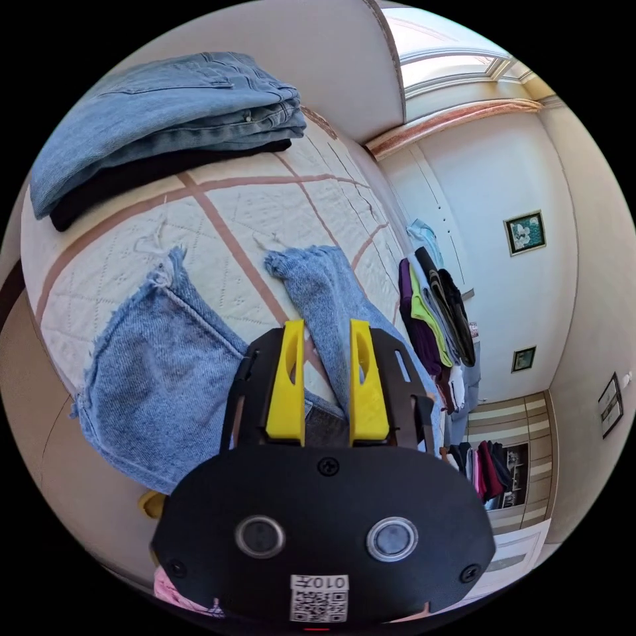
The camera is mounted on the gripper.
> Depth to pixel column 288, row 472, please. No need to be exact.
0.04 meters.
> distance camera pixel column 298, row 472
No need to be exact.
0.04 meters.
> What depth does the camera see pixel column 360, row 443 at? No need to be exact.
0.06 meters.
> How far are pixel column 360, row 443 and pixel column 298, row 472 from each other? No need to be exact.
0.03 meters.
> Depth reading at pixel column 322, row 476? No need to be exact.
0.04 meters.
